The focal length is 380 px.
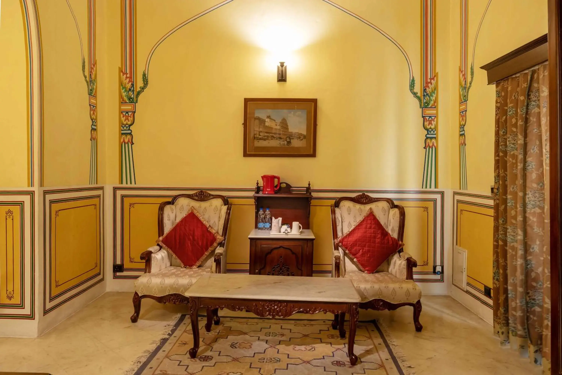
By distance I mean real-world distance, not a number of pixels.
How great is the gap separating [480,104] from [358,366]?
2.92m

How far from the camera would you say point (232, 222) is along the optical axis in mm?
4734

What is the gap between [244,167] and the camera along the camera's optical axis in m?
4.70

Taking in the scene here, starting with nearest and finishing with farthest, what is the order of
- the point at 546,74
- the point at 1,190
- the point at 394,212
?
the point at 546,74, the point at 1,190, the point at 394,212

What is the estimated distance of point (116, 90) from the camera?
15.4ft

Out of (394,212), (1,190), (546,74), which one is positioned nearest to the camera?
(546,74)

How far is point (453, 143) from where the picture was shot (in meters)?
4.60

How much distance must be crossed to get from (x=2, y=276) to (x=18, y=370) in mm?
1046

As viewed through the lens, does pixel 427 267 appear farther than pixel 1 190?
Yes

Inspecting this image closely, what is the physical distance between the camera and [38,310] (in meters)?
3.42

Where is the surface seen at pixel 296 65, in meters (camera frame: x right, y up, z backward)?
(0.20, 1.53, -4.70)

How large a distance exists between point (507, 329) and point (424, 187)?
1.89 metres

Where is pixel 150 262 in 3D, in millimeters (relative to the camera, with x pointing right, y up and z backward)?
(-1335, -770, -3840)

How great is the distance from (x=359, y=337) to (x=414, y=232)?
181 cm

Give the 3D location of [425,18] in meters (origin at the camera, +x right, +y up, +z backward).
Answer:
(1.80, 2.10, -4.67)

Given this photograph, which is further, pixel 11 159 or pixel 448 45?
pixel 448 45

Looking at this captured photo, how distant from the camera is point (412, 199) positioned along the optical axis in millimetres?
4699

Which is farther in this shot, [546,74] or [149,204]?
[149,204]

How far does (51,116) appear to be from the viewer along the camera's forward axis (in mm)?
3590

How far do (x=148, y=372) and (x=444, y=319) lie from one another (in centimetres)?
289

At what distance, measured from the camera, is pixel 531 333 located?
2.97m

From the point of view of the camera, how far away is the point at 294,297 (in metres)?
2.79

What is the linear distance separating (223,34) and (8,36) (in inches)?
88.4
